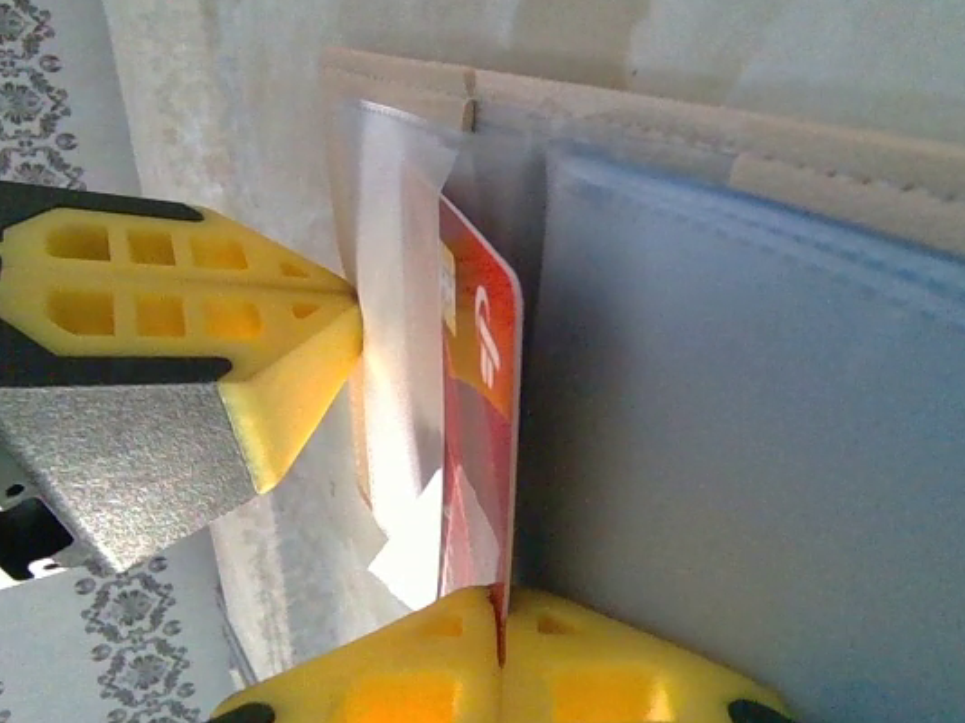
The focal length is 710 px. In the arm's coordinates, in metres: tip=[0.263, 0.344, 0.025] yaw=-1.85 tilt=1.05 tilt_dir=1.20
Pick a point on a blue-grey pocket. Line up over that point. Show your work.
Blue-grey pocket: pixel (783, 460)
Spot straight below the gripper: (585, 590)
Error right in the image ≈ 0.027 m
Error up in the image ≈ 0.034 m
Image right, in the arm's axes = (cos(yaw), sin(yaw)) = (cos(-1.85), sin(-1.85)) = (-0.276, -0.961)
Image up, in the arm's axes = (-sin(yaw), cos(yaw)) = (0.961, -0.276)
Move = error right × image right + error up × image up = 0.027 × (-0.276, -0.961) + 0.034 × (0.961, -0.276) = (0.025, -0.035) m
Target = tip + move = (0.263, 0.344) + (0.025, -0.035) = (0.288, 0.309) m
Length of the move = √(0.025² + (-0.035)²) = 0.043 m
Lined up to begin with (within 0.02 m)? 0.043 ≥ 0.02, so no
